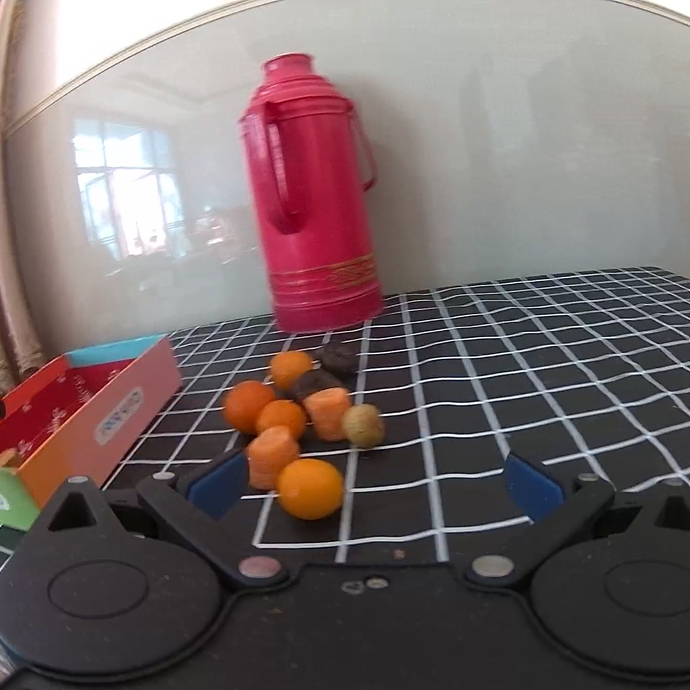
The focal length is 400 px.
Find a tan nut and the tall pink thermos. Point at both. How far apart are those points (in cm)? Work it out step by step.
Tan nut: pixel (363, 424), depth ≈ 23.0 cm
Tall pink thermos: pixel (318, 201), depth ≈ 41.1 cm
Offset in the image plane ≈ 22.0 cm
Depth offset = 41.1 - 23.0 = 18.1 cm
Distance = √(offset in the image plane² + depth offset²) = √(22.0² + 18.1²) = 28.5 cm
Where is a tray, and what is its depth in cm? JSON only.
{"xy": [122, 419], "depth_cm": 26.2}
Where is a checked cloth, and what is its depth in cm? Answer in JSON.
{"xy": [573, 371], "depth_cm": 28.4}
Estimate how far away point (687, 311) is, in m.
0.352
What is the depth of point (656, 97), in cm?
44.9
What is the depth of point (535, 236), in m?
0.555
